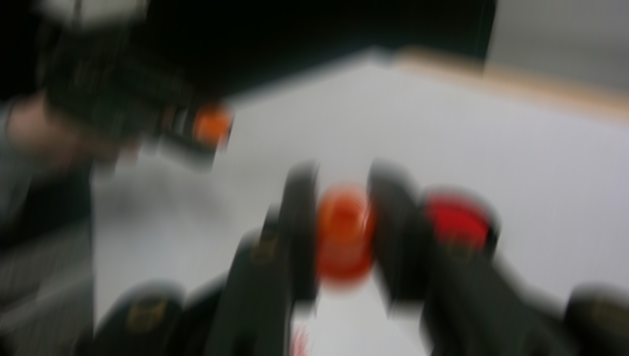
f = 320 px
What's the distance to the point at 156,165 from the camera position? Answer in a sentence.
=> The range from the camera to the point at 156,165 is 15.3 in.
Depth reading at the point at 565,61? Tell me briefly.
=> The scene depth at the point at 565,61 is 52.0 in.
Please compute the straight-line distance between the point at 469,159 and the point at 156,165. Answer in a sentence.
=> From the point at 469,159 to the point at 156,165 it is 13.8 in.
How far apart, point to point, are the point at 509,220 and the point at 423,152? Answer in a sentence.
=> Measured in 3D, the distance from the point at 509,220 to the point at 423,152 is 4.4 in.
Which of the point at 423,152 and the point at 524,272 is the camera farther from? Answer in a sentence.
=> For the point at 423,152 versus the point at 524,272, the deeper object is the point at 423,152.
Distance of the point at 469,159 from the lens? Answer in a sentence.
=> Seen from the camera, the point at 469,159 lies at a depth of 12.4 in.
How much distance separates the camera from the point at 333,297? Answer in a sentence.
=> Relative to the camera, the point at 333,297 sits at a depth of 8.5 in.
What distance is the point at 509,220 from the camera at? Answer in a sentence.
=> The distance from the camera to the point at 509,220 is 9.7 in.
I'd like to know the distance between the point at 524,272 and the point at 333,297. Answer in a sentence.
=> The real-world distance between the point at 524,272 and the point at 333,297 is approximately 5.0 in.
